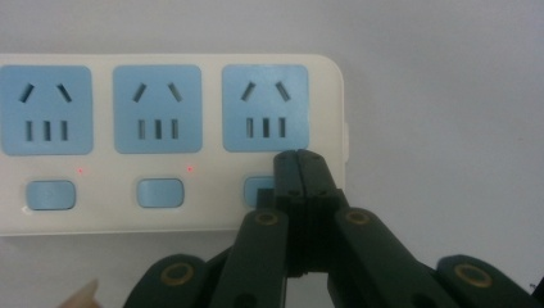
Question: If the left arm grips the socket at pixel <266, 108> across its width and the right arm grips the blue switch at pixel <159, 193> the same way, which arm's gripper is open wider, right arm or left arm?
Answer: left arm

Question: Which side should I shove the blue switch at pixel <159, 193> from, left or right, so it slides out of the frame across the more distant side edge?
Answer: left

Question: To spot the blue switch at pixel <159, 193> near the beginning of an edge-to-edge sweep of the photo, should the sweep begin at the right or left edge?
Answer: left

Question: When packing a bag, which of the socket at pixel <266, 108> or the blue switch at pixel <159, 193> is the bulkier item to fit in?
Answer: the socket

